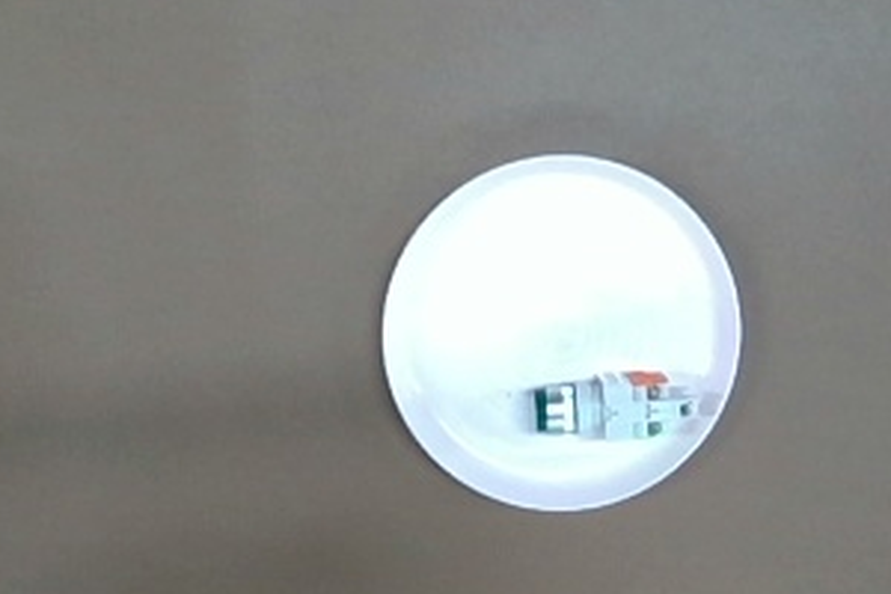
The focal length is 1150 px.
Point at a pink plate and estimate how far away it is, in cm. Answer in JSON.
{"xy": [485, 289], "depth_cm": 60.5}
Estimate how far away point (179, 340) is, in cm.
61.8
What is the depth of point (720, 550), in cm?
62.8
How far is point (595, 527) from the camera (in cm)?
62.8
